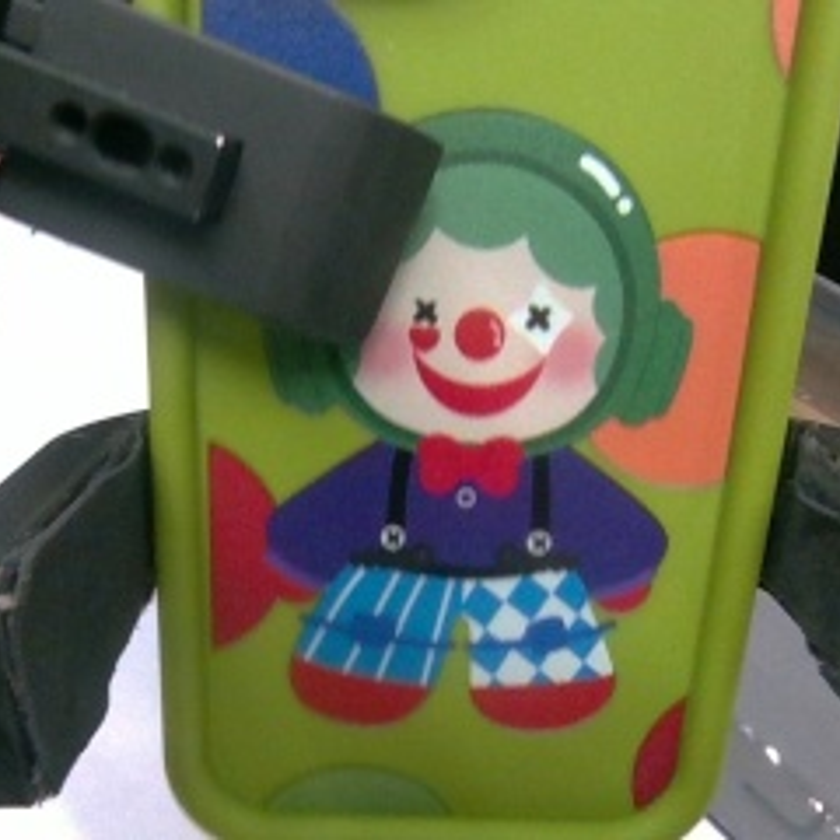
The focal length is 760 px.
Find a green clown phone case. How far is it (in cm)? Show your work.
Pixel: (463, 495)
Edge pixels: (152, 420), (785, 420)
Size in pixels = 785 - 152 = 633 px
Physical size ≈ 6.8 cm
Depth = focal length × physical size / size in pixels = 760 × 6.8 / 633 = 8.2 cm
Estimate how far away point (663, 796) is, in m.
0.091
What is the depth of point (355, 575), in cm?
8.6
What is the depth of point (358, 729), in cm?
8.9
